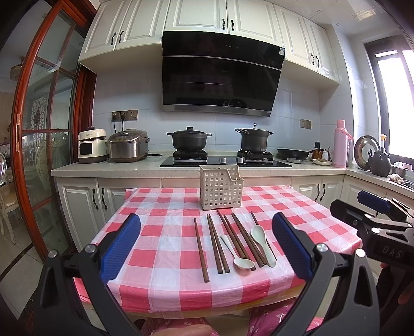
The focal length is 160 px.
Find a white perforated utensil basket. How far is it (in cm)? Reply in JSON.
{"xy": [221, 187], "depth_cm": 54.1}
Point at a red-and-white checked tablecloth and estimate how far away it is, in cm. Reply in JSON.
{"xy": [166, 243], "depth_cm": 35.7}
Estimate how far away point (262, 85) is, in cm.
108.5
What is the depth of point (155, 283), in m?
0.23
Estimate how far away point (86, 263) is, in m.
0.05
